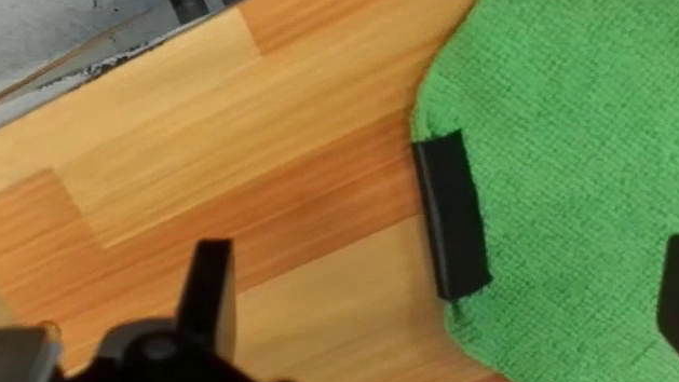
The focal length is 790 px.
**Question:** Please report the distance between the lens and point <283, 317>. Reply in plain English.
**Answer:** It's roughly 255 millimetres from the lens.

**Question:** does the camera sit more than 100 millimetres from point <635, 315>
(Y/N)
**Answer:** Y.

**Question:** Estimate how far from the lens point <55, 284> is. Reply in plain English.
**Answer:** I'd estimate 249 millimetres.

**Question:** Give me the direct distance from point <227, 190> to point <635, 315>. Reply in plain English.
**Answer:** The distance is about 124 millimetres.

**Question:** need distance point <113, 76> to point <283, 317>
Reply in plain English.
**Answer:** Looks like 92 millimetres.

